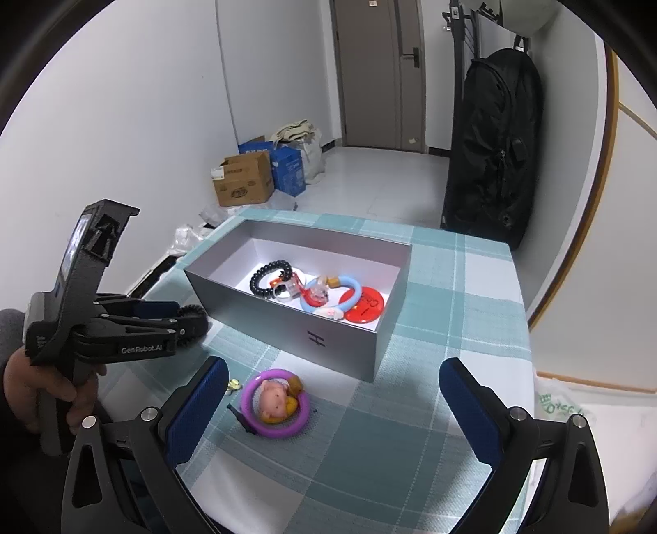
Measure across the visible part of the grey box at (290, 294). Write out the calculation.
Physical size ≈ 11.3 cm
Endpoints: (272, 345), (315, 227)
Size in the image = √((315 − 272)² + (345 − 227)²) = 126 px
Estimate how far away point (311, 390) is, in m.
0.178
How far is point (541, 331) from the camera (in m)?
0.345
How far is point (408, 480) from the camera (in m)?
0.120
